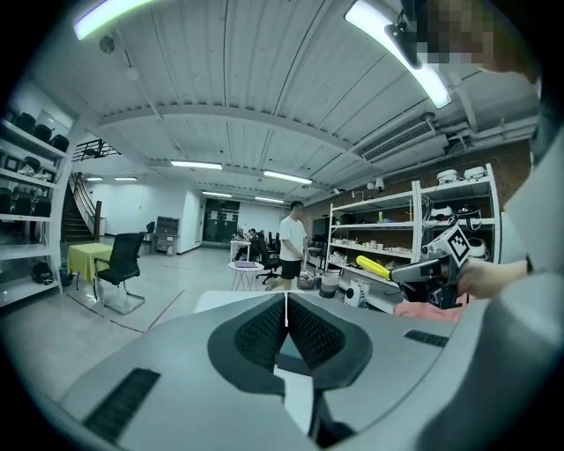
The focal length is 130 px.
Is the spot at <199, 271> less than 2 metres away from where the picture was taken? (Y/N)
N.
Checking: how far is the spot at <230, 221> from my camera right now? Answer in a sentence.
The distance from the camera to the spot at <230, 221> comes out to 5.45 metres.
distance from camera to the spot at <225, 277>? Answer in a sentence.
From the lens, the spot at <225, 277> is about 2.93 metres away.
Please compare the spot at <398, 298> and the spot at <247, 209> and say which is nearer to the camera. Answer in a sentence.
Between the spot at <247, 209> and the spot at <398, 298>, the nearer to the camera turns out to be the spot at <398, 298>.
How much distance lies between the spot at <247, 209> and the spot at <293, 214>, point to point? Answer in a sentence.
A string stretched from the spot at <247, 209> to the spot at <293, 214> would measure 3.62 metres.
